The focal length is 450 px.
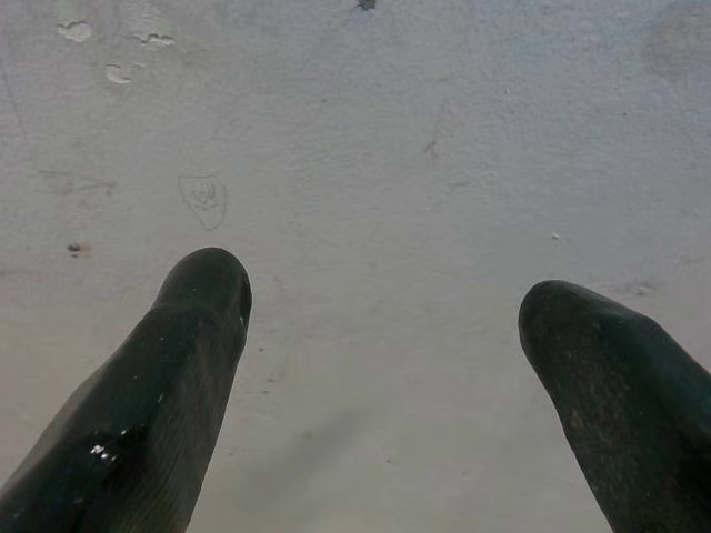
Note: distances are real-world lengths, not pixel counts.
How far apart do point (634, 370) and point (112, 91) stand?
29.3cm

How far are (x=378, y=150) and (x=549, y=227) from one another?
5.18 inches

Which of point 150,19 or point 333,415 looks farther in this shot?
point 333,415

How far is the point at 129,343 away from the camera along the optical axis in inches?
2.64

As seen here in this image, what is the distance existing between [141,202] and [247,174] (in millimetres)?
79

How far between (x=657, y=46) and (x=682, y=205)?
112 millimetres

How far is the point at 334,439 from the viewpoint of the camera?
0.474 meters

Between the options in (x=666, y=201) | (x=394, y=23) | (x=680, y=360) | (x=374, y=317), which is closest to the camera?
(x=680, y=360)

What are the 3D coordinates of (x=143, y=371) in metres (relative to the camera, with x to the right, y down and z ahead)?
(-0.030, 0.015, 0.062)

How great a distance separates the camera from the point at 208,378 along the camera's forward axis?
0.241 ft

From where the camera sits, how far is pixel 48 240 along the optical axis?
0.327m

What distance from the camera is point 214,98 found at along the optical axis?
26.3 centimetres

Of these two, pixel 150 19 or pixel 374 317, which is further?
pixel 374 317

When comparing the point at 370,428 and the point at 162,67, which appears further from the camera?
the point at 370,428

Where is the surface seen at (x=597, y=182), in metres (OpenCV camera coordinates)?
(0.153, -0.053, 0.291)

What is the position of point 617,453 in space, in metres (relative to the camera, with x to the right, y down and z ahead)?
(0.039, 0.029, 0.069)

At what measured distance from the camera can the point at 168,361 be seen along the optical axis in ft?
0.210

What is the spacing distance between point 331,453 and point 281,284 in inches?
9.39

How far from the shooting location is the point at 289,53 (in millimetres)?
247

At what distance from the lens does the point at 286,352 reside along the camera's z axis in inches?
15.60

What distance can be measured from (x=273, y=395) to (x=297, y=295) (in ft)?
0.436

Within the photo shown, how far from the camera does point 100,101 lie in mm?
265

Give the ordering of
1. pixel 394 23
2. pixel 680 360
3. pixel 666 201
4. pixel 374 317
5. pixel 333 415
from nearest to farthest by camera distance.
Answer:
pixel 680 360, pixel 394 23, pixel 666 201, pixel 374 317, pixel 333 415
